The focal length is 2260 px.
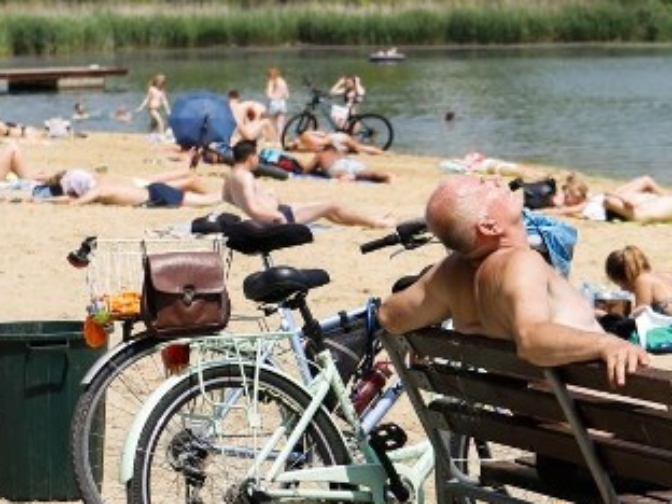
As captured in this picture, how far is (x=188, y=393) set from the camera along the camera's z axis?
610cm

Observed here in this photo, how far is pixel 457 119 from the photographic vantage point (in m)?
44.6

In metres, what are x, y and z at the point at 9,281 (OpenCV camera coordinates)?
(-2.15, 0.19, 15.10)

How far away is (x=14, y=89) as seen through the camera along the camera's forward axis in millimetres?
54384

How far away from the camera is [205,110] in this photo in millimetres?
31269

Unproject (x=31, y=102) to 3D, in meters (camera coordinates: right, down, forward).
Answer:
(-6.71, -3.30, 50.58)

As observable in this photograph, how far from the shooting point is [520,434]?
19.2ft

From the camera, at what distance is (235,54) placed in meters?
79.7

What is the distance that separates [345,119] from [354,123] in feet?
2.07

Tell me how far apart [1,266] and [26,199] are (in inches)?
246

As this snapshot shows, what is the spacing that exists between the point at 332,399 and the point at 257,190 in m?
12.5

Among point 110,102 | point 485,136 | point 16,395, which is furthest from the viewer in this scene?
point 110,102

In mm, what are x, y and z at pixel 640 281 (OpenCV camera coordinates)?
(1740, 166, 12818)

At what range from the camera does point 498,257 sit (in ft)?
18.9

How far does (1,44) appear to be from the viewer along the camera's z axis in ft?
228

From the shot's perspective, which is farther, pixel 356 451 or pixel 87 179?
pixel 87 179

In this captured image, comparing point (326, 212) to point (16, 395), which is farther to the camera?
point (326, 212)

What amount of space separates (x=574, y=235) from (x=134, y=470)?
1.77 meters

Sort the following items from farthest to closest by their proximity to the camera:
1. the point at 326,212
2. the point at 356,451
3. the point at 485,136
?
the point at 485,136
the point at 326,212
the point at 356,451

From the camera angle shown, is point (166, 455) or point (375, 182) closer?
point (166, 455)

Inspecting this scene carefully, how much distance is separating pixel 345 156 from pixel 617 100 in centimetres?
2314

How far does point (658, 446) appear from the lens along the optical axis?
211 inches

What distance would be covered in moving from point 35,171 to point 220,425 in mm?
20691
